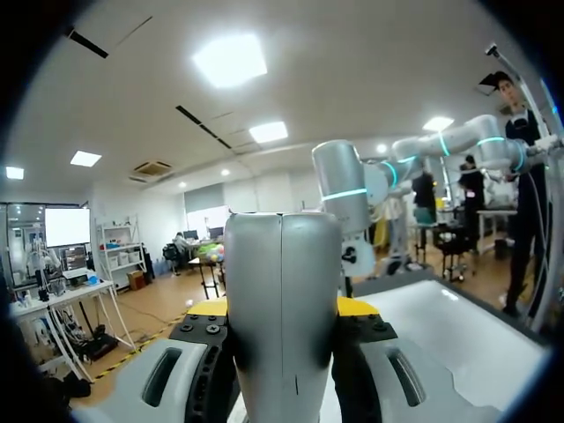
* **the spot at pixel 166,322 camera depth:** 173.6 centimeters.
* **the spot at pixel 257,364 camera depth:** 6.8 centimeters.
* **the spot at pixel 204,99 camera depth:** 176.9 centimeters.
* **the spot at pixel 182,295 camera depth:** 269.7 centimeters.
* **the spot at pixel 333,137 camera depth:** 361.8 centimeters.
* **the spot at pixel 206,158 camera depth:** 362.4 centimeters.
